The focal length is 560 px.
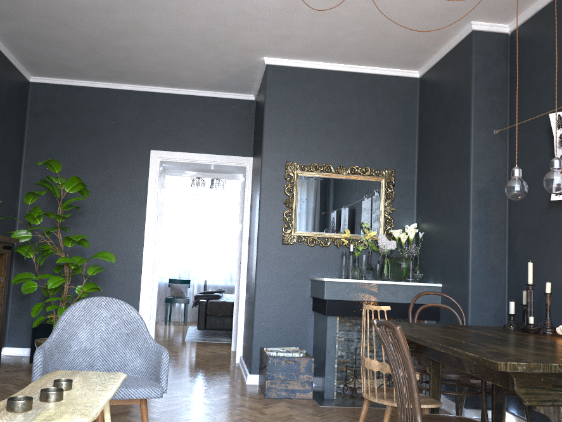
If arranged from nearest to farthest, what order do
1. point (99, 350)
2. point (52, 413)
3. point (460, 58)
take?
1. point (52, 413)
2. point (99, 350)
3. point (460, 58)

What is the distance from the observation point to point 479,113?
14.3ft

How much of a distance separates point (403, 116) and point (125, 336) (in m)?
3.55

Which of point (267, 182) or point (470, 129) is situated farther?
point (267, 182)

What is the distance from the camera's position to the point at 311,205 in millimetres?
5222

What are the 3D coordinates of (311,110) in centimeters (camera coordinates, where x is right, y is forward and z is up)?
(29, 534, 95)

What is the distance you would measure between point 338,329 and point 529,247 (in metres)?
1.59

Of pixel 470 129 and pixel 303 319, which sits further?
pixel 303 319

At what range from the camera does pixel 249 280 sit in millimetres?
5694

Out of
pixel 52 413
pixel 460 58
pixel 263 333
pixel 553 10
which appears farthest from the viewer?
pixel 263 333

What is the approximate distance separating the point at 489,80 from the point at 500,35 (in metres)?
0.38

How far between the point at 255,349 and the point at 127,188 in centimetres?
237

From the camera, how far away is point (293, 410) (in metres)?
4.08

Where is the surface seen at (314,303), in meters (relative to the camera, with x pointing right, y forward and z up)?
(0.30, 5.06, -0.83)

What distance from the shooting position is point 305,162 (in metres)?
5.28

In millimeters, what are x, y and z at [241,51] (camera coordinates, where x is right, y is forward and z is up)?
(-367, 5171, 1466)

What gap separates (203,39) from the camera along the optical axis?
16.2 feet

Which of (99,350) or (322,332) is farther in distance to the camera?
(322,332)

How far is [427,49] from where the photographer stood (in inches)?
195

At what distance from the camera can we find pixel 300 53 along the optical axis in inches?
204

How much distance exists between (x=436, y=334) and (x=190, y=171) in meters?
4.87

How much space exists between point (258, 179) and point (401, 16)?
6.37 ft

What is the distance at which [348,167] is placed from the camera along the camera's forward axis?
210 inches
